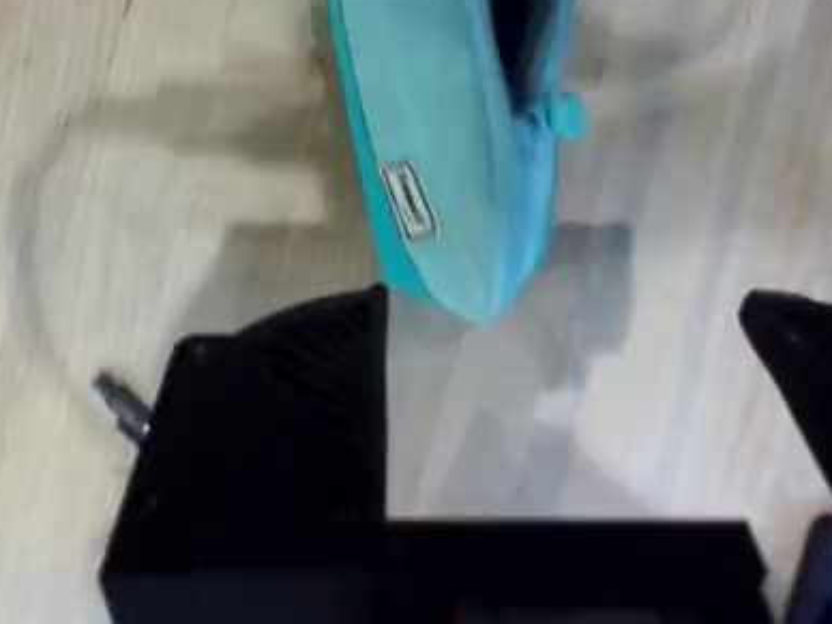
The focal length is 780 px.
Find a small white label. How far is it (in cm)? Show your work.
Location: (412, 209)
Edge pixels: (393, 163), (425, 238)
Apparent span = √((425 − 393)² + (238 − 163)²) = 82 px
Physical span ≈ 3.3 cm
Depth = focal length × physical span / apparent span = 780 × 3.3 / 82 = 31.4 cm
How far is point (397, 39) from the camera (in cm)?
28.8
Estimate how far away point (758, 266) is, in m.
0.379
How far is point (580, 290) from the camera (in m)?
0.369
